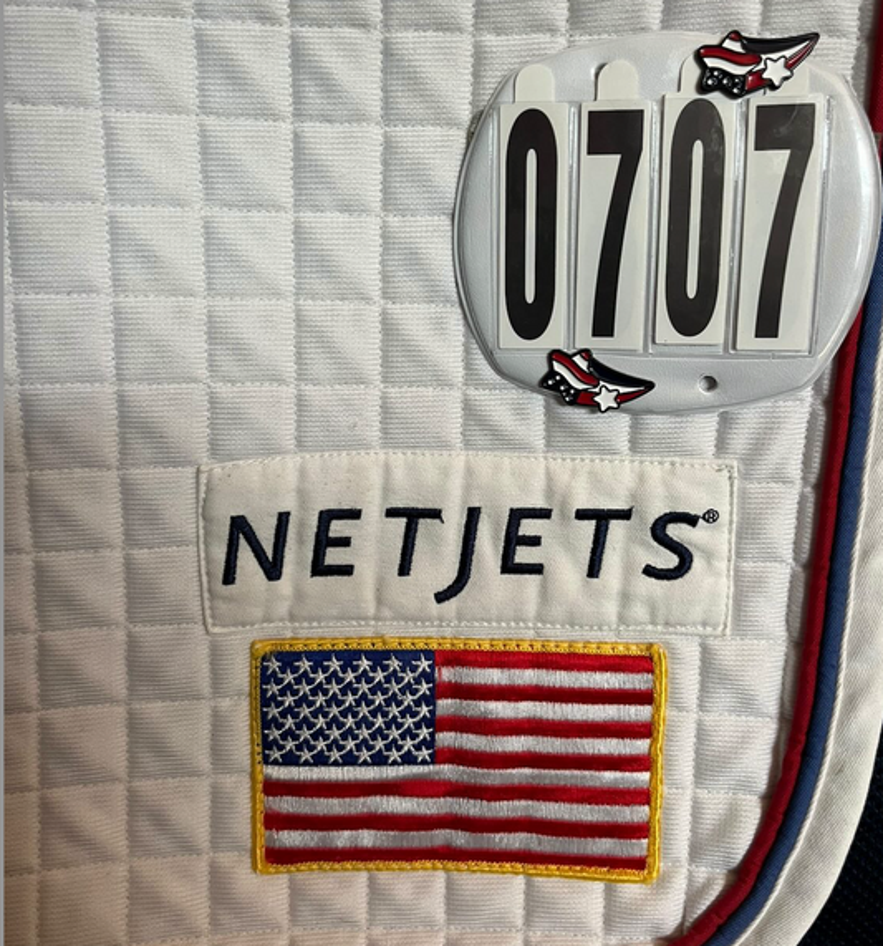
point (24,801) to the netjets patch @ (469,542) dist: 4.8 inches
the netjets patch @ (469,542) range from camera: 12.5 inches
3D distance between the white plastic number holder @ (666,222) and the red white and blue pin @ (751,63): 1.5 inches
